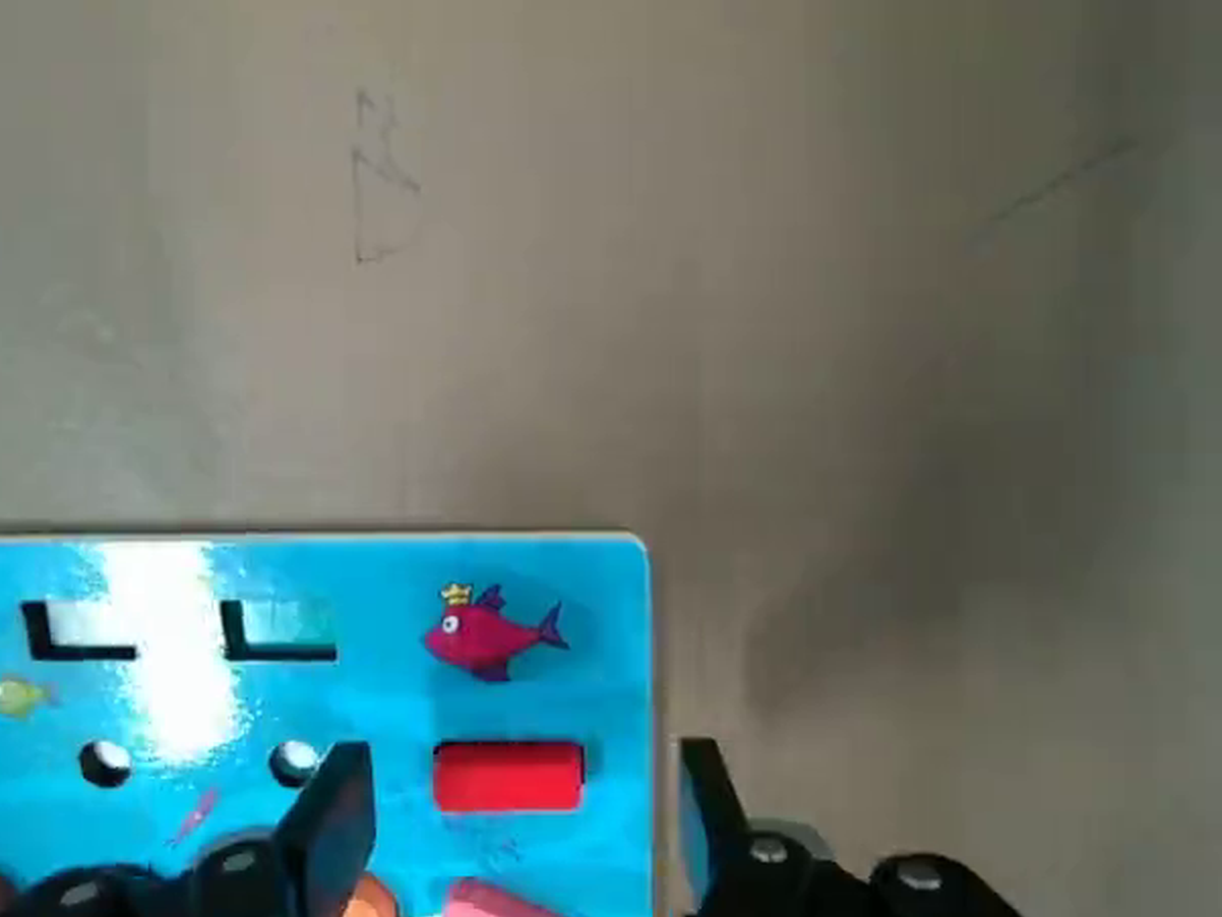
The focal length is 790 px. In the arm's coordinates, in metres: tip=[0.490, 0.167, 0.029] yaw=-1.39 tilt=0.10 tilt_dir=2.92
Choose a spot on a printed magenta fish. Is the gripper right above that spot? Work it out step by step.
Printed magenta fish: pixel (495, 627)
Spot straight below the gripper: (539, 715)
Error right in the picture ≈ -0.009 m
Error up in the picture ≈ 0.021 m
Picture right, in the arm's axes = (cos(yaw), sin(yaw)) = (cos(-1.39), sin(-1.39)) = (0.180, -0.984)
Picture up, in the arm's axes = (-sin(yaw), cos(yaw)) = (0.984, 0.180)
Move = error right × picture right + error up × picture up = -0.009 × (0.180, -0.984) + 0.021 × (0.984, 0.180) = (0.019, 0.013) m
New position = tip + move = (0.490, 0.167) + (0.019, 0.013) = (0.509, 0.180) m
Length of the move = √(0.019² + 0.013²) = 0.023 m
Lined up (within 0.02 m)? 0.023 ≥ 0.02, so no
